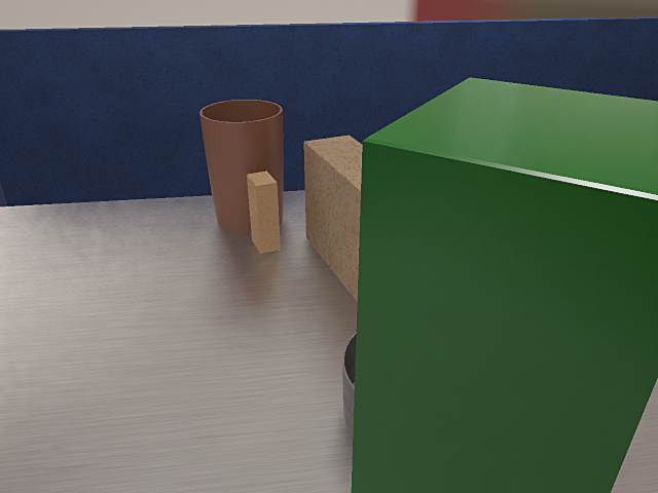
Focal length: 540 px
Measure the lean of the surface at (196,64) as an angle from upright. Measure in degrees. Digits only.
0
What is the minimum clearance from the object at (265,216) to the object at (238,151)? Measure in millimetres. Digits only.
10
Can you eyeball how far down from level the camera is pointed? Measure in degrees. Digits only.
30
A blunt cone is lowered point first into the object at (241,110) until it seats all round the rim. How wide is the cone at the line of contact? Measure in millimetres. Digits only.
83
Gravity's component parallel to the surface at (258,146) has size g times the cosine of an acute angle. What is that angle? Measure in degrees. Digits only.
1
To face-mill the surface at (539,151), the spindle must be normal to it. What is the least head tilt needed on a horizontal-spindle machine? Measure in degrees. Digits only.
90
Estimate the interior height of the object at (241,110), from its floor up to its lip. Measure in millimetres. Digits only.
129
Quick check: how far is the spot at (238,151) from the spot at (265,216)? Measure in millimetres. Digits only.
73
